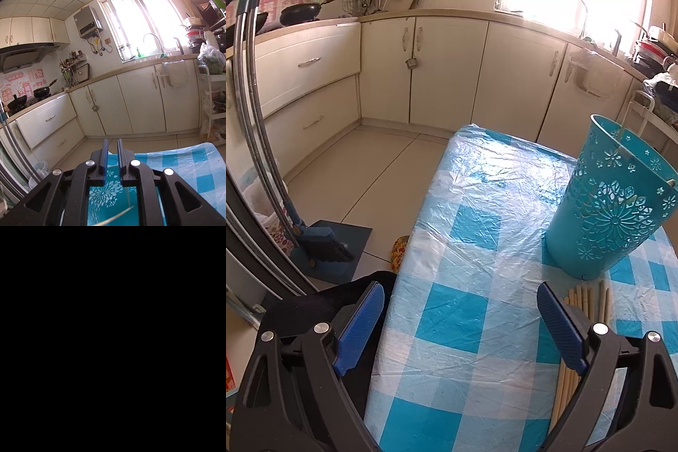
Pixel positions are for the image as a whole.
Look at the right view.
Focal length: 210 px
Of the table @ (482, 243) and point (526, 355), the camera is closer to point (526, 355).
The additional distance from the camera to point (493, 112), beyond point (476, 343), is 82.3cm.
Subtracting the depth of point (352, 350) from that of point (520, 250) gives 16.8cm.
In the real scene, the table @ (482, 243) and point (526, 355) are separated by 12.8cm, point to point.
From the camera's viewpoint, the farther of point (311, 177) and point (400, 250) is point (311, 177).
In the real scene, point (311, 177) and point (352, 350) are separated by 112.9cm, point to point.
In the real scene, point (520, 250) and point (476, 343) are separated by 11.9cm, point to point.
